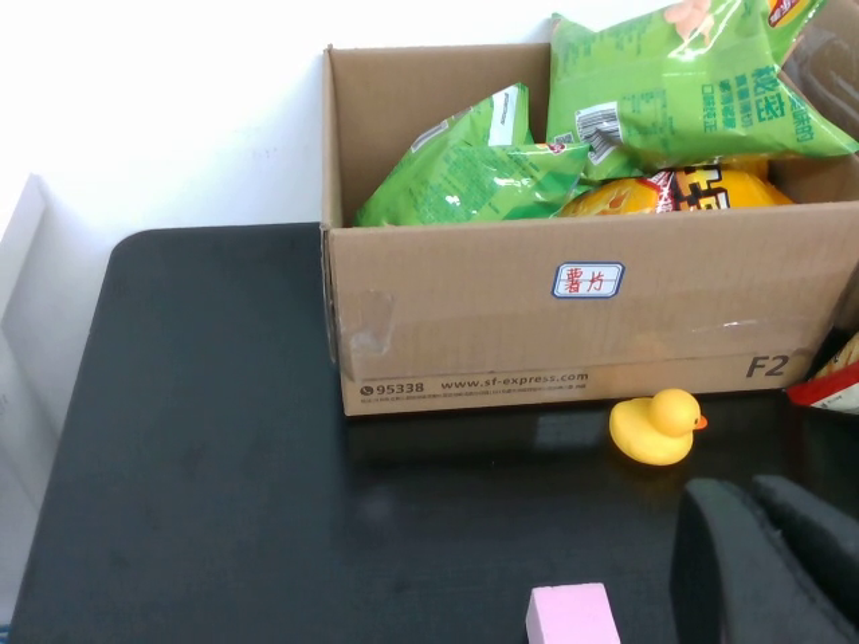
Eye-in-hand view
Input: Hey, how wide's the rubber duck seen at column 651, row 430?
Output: approximately 5.4 cm
